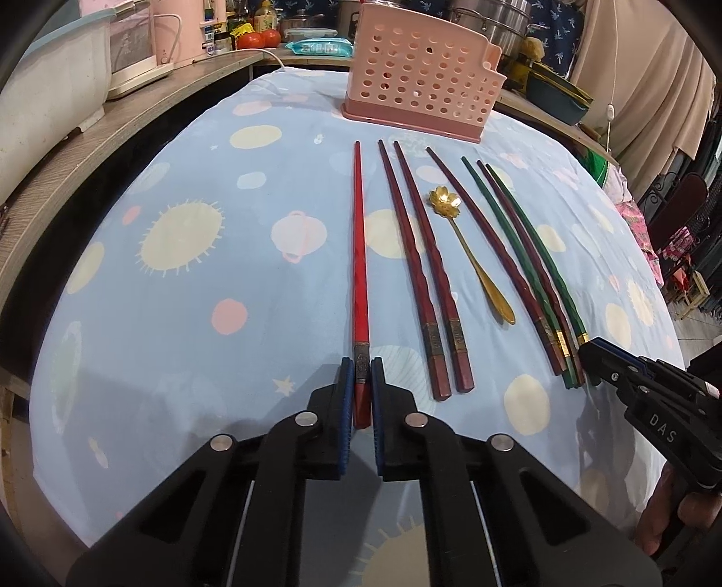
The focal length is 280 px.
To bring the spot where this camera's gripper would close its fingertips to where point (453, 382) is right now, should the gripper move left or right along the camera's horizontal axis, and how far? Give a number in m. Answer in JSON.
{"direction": "right", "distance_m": 0.046}

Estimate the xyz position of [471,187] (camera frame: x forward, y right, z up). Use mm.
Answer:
(231, 102, 98)

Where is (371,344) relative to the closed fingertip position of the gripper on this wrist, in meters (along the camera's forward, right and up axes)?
(0.005, 0.005, 0.009)

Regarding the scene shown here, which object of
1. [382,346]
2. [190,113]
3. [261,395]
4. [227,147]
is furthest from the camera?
[190,113]

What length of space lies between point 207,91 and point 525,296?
19.66 inches

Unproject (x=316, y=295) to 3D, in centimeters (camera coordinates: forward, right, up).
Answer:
(14.6, -2.4, -0.1)

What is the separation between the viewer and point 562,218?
23.8 centimetres

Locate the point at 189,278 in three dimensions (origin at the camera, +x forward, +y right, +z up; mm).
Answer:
(139, -100, 8)

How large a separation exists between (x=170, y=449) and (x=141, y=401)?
30mm

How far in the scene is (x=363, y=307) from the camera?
0.144 m

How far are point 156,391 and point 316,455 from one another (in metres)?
0.095

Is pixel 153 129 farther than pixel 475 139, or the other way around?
pixel 475 139

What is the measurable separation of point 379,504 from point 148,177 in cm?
30.2

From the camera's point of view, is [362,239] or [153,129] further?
[153,129]

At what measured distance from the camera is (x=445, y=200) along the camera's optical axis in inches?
7.76

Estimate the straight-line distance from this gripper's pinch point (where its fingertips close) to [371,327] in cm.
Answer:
2.1

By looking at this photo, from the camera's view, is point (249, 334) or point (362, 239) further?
point (362, 239)

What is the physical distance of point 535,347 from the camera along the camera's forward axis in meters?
0.147

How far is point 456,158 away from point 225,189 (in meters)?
0.226

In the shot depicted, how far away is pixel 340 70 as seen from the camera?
0.497 metres

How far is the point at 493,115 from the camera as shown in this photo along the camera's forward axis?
41.9cm

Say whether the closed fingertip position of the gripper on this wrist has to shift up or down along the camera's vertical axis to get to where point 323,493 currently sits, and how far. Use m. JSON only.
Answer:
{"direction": "down", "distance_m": 0.049}

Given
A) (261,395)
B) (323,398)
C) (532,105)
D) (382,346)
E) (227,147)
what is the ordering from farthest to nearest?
(532,105) > (227,147) > (382,346) > (261,395) > (323,398)

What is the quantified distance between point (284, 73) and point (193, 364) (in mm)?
546

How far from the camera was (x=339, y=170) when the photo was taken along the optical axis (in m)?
0.212

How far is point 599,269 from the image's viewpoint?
206 mm

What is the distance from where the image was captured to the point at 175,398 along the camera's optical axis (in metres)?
0.103
